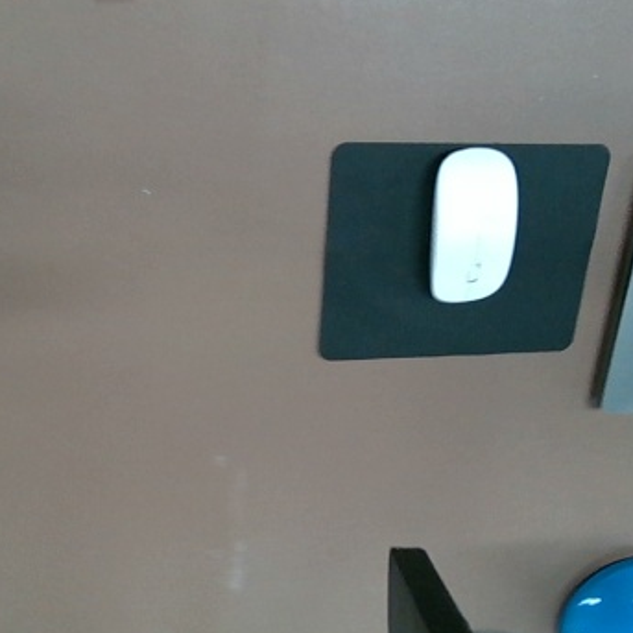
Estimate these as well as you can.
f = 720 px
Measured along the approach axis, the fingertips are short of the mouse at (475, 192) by 332 mm.
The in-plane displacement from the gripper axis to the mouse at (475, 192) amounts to 180 mm right and 101 mm up.
